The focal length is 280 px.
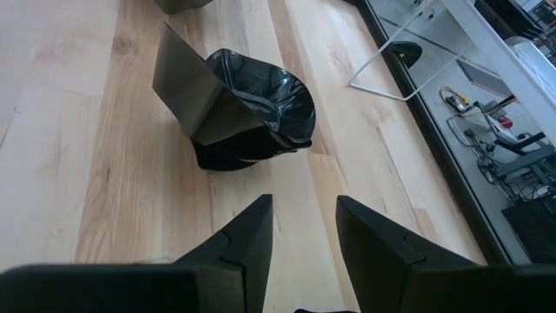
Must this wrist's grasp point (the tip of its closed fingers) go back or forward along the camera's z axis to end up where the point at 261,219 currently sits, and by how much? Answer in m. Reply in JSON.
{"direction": "back", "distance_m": 0.027}

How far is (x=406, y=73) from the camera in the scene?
473 mm

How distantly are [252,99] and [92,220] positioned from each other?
13.2cm

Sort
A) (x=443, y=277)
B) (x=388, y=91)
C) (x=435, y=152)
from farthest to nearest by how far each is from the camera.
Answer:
(x=388, y=91), (x=435, y=152), (x=443, y=277)

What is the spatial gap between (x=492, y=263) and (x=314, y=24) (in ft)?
1.313

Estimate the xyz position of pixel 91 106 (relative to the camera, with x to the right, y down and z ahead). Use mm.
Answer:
(-134, -37, 200)

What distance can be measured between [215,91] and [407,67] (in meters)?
0.444

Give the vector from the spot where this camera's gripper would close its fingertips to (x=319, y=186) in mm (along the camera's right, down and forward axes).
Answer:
(28, 9, 158)

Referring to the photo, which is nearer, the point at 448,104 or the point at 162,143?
the point at 162,143

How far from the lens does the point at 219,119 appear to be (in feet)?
0.497

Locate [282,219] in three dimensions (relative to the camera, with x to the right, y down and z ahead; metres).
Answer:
(0.003, 0.050, 0.229)

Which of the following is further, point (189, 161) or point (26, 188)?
point (189, 161)

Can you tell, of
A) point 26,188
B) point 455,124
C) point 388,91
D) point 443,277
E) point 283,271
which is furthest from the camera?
point 455,124

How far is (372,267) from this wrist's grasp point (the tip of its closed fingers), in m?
0.039

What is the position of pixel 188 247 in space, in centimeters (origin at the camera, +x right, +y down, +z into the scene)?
(-5.9, 5.9, 18.3)

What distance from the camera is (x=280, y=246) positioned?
0.706ft

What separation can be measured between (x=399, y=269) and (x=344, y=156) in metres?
0.252

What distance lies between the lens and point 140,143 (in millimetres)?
204

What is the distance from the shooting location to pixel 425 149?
0.401 m

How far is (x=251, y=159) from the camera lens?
18.6 cm

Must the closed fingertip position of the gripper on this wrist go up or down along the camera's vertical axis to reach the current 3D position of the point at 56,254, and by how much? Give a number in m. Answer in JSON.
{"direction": "down", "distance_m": 0.033}

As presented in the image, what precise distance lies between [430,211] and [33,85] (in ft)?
1.279

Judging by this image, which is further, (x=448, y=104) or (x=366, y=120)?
(x=448, y=104)

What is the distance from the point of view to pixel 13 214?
5.87 inches

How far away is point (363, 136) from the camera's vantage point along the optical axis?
344 millimetres

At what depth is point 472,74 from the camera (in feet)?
13.418

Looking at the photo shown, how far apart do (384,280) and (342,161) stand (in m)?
0.239
